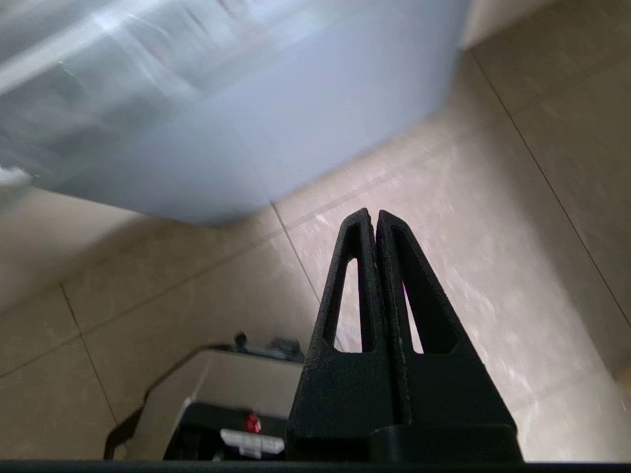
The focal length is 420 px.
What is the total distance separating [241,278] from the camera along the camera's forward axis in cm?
108.1

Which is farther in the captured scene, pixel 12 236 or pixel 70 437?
pixel 70 437

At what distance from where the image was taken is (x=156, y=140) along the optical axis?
0.542 meters

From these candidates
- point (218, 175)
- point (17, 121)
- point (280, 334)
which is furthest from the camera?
point (280, 334)

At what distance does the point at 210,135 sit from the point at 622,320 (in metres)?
0.947

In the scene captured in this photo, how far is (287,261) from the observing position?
1.061 metres

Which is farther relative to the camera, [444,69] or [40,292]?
[40,292]

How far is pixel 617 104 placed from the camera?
3.066ft

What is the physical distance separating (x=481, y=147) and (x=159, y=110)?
75.9 centimetres

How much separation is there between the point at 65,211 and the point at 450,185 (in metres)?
0.807

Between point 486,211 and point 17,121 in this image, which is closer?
point 17,121

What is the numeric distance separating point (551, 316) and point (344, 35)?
0.784m

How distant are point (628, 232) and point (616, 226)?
0.091ft

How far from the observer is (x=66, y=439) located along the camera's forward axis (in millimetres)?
1129

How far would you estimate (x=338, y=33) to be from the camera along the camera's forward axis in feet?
1.647

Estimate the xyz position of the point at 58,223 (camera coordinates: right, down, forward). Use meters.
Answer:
(-0.488, -0.025, 0.833)

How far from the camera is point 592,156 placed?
3.079 feet

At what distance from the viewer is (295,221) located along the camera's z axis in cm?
105.9

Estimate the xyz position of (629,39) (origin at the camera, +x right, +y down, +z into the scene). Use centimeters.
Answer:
(72.4, -45.6, 93.5)

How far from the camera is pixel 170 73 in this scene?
0.436 metres

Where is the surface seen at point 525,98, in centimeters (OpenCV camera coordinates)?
(49.4, -32.5, 97.2)

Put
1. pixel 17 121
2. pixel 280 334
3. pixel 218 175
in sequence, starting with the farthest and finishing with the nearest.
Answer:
pixel 280 334
pixel 218 175
pixel 17 121

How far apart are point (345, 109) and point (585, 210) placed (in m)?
0.628
